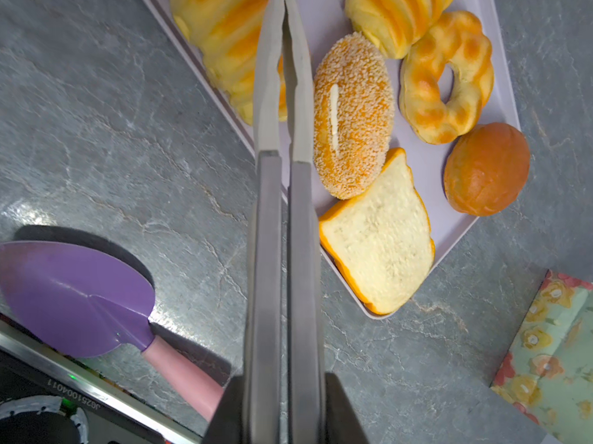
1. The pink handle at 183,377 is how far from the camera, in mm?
222 millimeters
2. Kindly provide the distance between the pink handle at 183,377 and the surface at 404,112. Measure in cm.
28.2 centimeters
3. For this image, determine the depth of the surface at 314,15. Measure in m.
0.226 meters
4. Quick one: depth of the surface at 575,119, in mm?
436 millimeters
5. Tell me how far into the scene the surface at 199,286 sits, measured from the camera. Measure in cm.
23.6 centimeters
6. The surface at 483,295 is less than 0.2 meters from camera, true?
Nope
